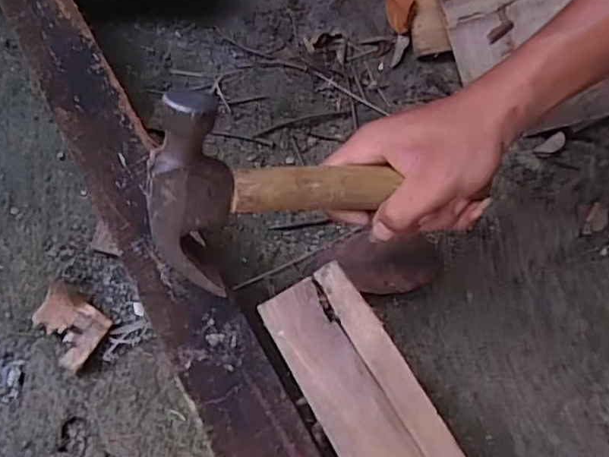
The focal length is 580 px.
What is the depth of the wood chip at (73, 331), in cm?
48.5
